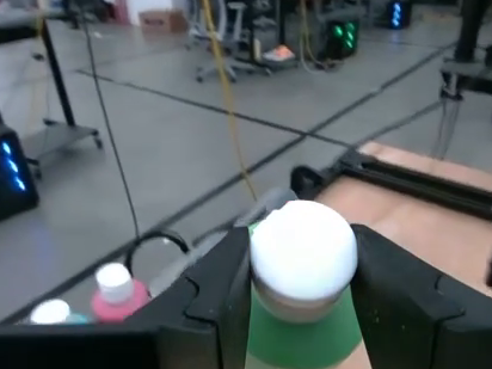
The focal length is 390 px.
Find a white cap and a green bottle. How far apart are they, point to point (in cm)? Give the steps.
White cap: at (115, 278), depth ≈ 34.2 cm
Green bottle: at (306, 338), depth ≈ 10.6 cm
Offset across the image ≈ 14.9 cm
Depth offset = 34.2 - 10.6 = 23.6 cm
Distance = sqrt(offset across the image^2 + depth offset^2) = sqrt(14.9^2 + 23.6^2) = 27.9 cm
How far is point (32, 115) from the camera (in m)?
3.209
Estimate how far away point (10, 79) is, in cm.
408.8
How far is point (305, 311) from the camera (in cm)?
9.2
